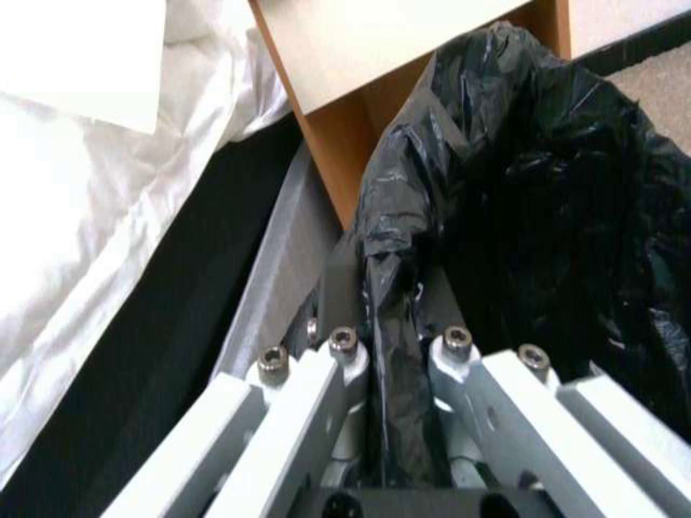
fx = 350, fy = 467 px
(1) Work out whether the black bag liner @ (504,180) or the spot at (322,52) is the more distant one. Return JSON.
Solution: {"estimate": "spot at (322,52)"}
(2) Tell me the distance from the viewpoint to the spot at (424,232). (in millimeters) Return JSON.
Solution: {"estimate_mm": 118}
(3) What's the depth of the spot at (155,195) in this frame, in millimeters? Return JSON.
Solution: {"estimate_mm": 365}
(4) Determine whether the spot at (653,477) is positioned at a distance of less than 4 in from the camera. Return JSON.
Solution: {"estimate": true}
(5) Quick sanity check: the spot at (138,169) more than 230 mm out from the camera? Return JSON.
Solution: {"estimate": true}
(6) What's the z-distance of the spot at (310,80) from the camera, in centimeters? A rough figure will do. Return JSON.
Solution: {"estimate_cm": 55}
